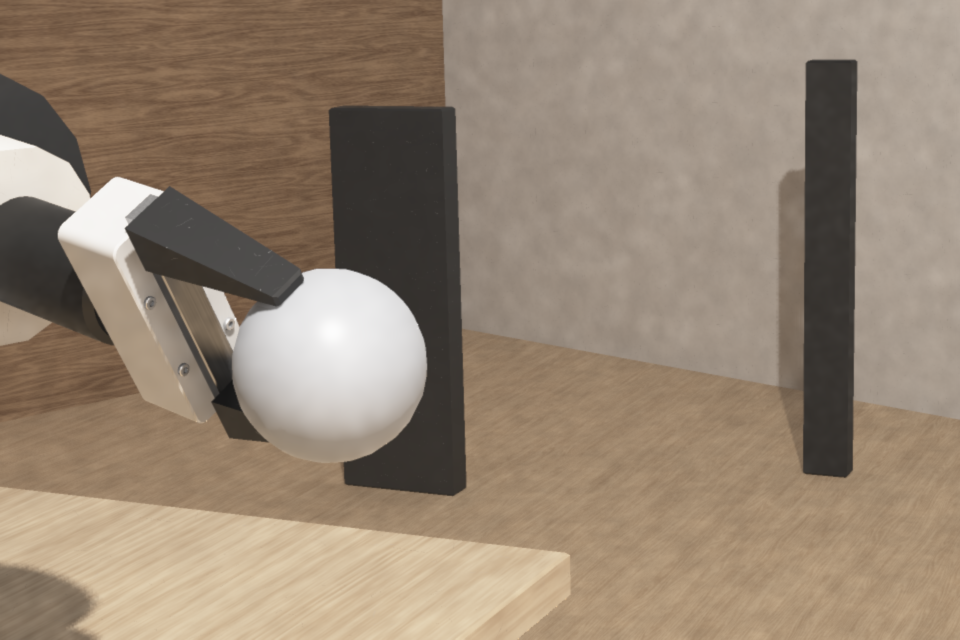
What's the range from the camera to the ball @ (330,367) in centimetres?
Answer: 62 centimetres.
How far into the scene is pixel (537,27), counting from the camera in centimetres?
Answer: 462 centimetres.
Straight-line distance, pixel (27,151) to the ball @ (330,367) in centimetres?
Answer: 20 centimetres.
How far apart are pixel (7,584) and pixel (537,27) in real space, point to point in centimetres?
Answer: 360 centimetres.
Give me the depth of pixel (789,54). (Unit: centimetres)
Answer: 409 centimetres.
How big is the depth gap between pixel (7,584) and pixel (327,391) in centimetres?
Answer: 54 centimetres.
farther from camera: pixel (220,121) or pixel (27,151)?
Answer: Pixel (220,121).
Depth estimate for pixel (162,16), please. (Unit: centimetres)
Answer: 428 centimetres.
